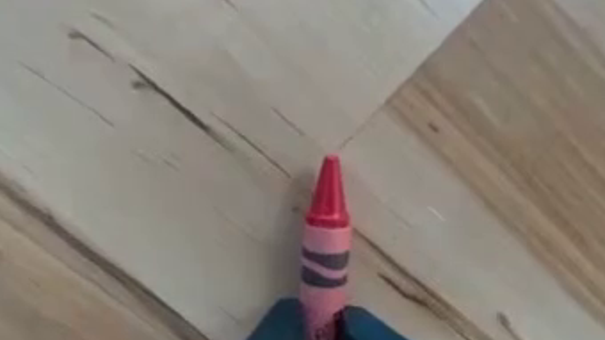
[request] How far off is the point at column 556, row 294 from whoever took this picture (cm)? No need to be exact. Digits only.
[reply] 11
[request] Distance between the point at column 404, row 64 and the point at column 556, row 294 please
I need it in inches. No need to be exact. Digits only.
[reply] 2
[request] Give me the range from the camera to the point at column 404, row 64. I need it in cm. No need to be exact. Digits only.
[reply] 10
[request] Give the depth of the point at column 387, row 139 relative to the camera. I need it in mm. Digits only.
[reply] 104
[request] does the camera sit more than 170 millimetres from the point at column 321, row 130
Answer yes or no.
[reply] no
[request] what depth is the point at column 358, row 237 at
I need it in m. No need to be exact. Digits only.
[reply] 0.11
